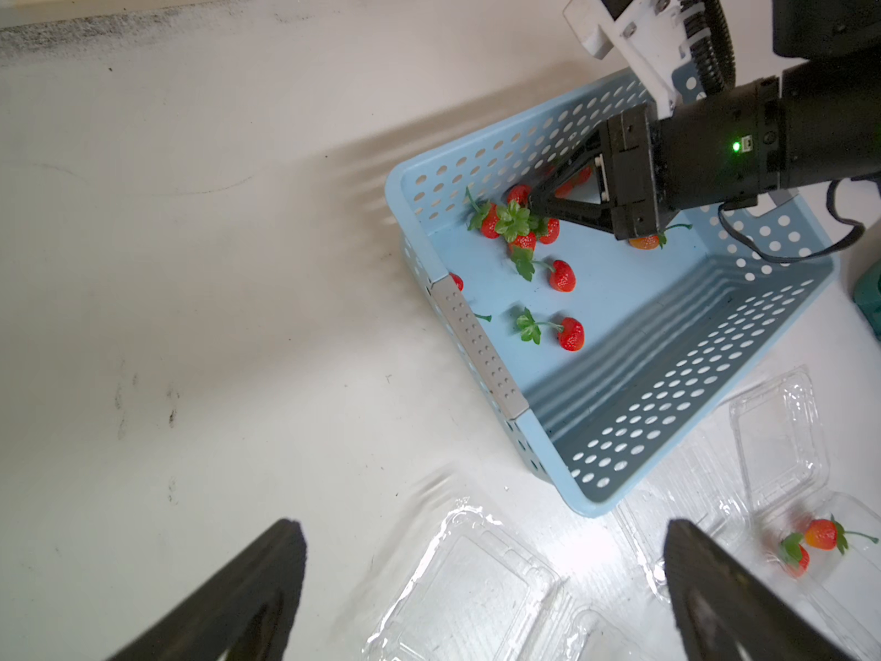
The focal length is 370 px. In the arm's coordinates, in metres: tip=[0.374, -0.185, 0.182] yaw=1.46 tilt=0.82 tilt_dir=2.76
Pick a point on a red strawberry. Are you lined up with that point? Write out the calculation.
Red strawberry: pixel (561, 278)
Spot straight below the gripper: (416, 485)
Error right in the image ≈ 0.106 m
Error up in the image ≈ 0.146 m
Image right, in the arm's axes = (cos(yaw), sin(yaw)) = (cos(1.46), sin(1.46)) = (0.111, 0.994)
Image up, in the arm's axes = (-sin(yaw), cos(yaw)) = (-0.994, 0.111)
Move = error right × image right + error up × image up = 0.106 × (0.111, 0.994) + 0.146 × (-0.994, 0.111) = (-0.133, 0.122) m
New position = tip + move = (0.374, -0.185) + (-0.133, 0.122) = (0.241, -0.063) m
Length of the move = √((-0.133)² + 0.122²) = 0.180 m
Lined up (within 0.02 m)? 0.180 ≥ 0.02, so no
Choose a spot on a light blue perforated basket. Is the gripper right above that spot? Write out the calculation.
Light blue perforated basket: pixel (682, 313)
Spot straight below the gripper: (416, 485)
Error right in the image ≈ 0.233 m
Error up in the image ≈ 0.134 m
Image right, in the arm's axes = (cos(yaw), sin(yaw)) = (cos(1.46), sin(1.46)) = (0.111, 0.994)
Image up, in the arm's axes = (-sin(yaw), cos(yaw)) = (-0.994, 0.111)
Move = error right × image right + error up × image up = 0.233 × (0.111, 0.994) + 0.134 × (-0.994, 0.111) = (-0.107, 0.246) m
New position = tip + move = (0.374, -0.185) + (-0.107, 0.246) = (0.267, 0.061) m
Length of the move = √((-0.107)² + 0.246²) = 0.268 m
Lined up (within 0.02 m)? 0.268 ≥ 0.02, so no
